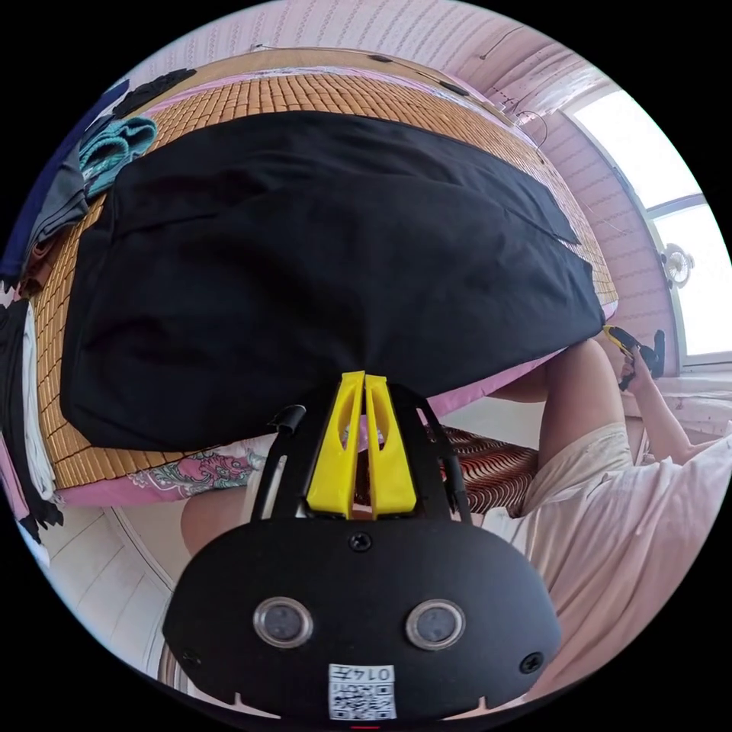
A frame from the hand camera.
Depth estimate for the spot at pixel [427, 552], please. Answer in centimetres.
Looks like 4.3 cm.
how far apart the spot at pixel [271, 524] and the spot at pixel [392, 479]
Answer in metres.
I'd say 0.041 m.
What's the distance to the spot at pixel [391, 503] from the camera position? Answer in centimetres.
Approximately 6.1 cm.
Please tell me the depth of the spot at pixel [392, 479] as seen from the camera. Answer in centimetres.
Maybe 6.8 cm.
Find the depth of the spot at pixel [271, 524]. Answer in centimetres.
4.8 cm.
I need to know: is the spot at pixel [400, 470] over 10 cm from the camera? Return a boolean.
False
